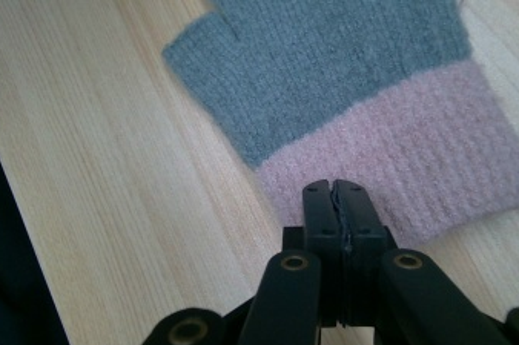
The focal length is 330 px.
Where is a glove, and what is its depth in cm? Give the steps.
Pixel: (338, 83)
Edges: (245, 160), (469, 55)
Size in pixels = sqrt((469 - 245)^2 + (160 - 55)^2) = 247 px
Actual size ≈ 9.0 cm
Depth = focal length * actual size / size in pixels = 330 * 9.0 / 247 = 12.0 cm
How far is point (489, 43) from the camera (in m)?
0.12
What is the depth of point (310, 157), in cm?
11.1
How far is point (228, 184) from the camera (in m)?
0.13
